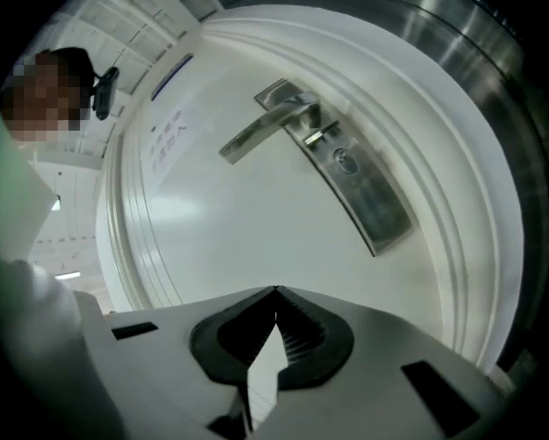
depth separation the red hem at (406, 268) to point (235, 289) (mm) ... Not in view
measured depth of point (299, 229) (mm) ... 190
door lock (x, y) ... (343, 158)
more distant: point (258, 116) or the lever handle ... point (258, 116)
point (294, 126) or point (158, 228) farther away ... point (158, 228)
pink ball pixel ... Not in the image
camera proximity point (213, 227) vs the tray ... No tray visible
